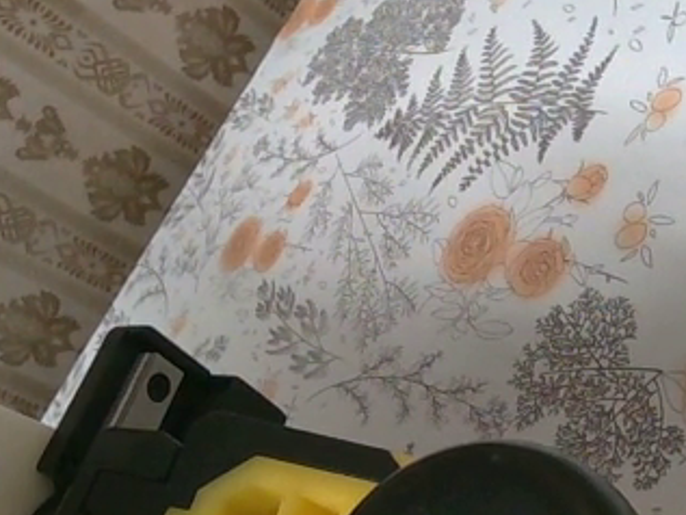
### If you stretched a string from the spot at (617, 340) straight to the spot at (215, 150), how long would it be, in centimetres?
It comes to 43.6 cm.

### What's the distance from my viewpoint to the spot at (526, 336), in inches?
Close to 12.6 in.

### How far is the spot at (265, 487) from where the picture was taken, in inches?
Estimated at 5.5 in.

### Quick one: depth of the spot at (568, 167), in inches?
Its depth is about 13.8 in.

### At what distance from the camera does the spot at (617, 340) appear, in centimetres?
Looks like 28.7 cm.

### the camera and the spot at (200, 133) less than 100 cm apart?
yes

